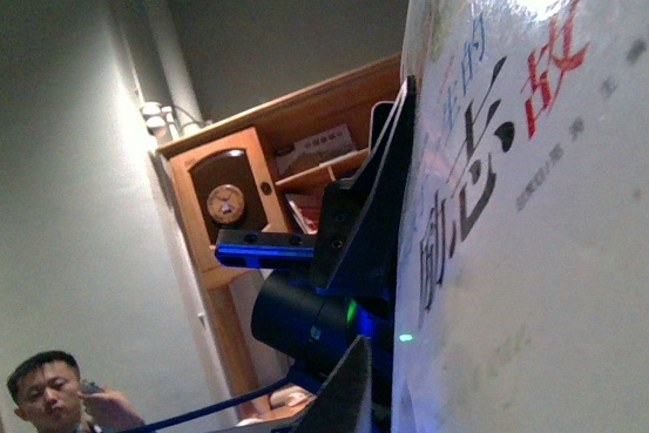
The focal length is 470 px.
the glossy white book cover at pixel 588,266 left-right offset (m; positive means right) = 0.020
